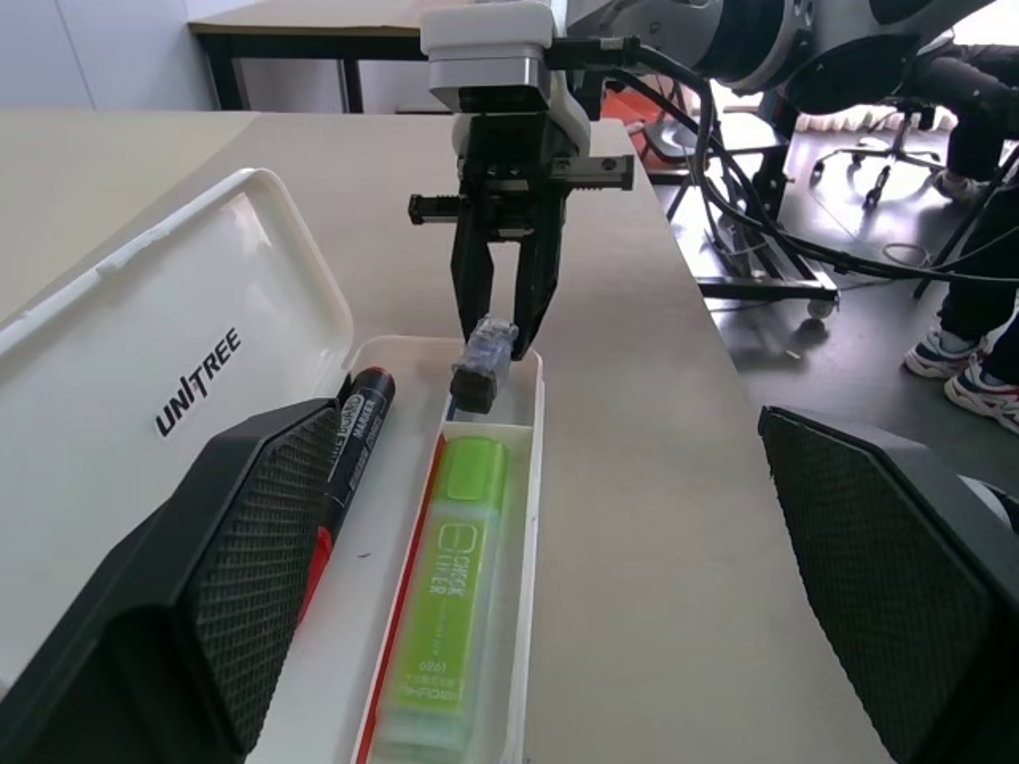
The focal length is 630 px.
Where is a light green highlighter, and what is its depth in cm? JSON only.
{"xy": [430, 701], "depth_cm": 16.6}
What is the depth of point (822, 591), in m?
0.08
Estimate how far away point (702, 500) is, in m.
0.23
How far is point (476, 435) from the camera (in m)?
0.25
